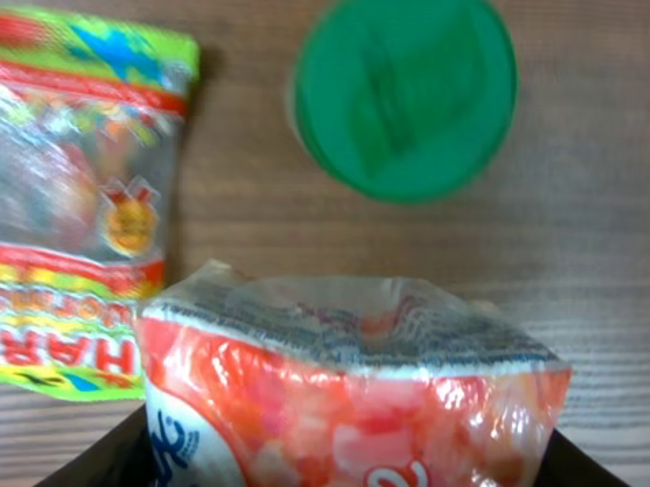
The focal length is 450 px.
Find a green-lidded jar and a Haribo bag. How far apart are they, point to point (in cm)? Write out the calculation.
Green-lidded jar: at (404, 92), depth ≈ 12.5 cm
Haribo bag: at (23, 201), depth ≈ 17.6 cm
Difference in the image plane ≈ 14.7 cm
Depth difference = 17.6 - 12.5 = 5.1 cm
Distance = sqrt(difference in the image plane^2 + depth difference^2) = sqrt(14.7^2 + 5.1^2) = 15.6 cm
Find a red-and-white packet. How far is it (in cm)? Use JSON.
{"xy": [350, 378], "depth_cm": 6.2}
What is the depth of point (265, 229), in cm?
21.6
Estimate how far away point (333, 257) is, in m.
0.23
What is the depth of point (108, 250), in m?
0.19
